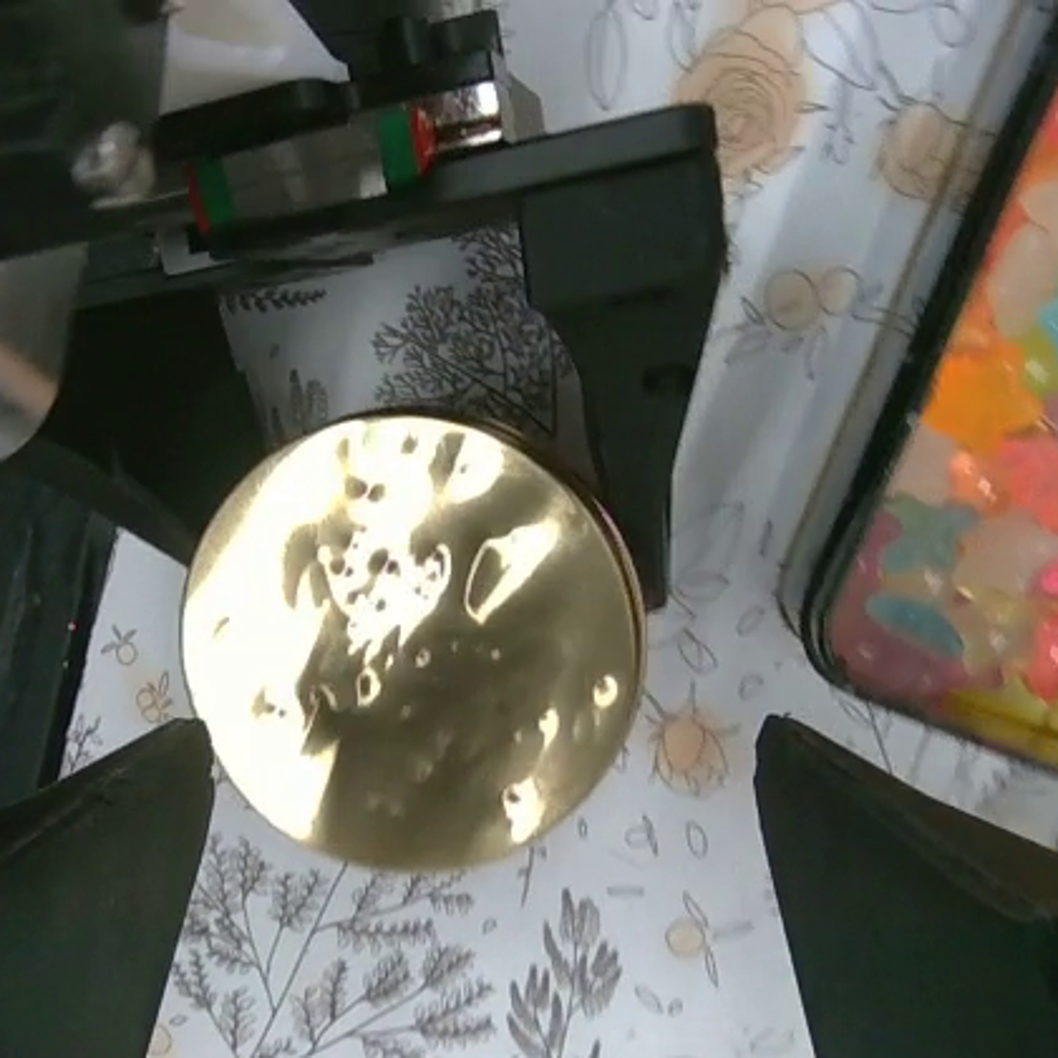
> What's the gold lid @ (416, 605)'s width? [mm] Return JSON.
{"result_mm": 82}
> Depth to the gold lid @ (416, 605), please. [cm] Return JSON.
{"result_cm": 17.2}
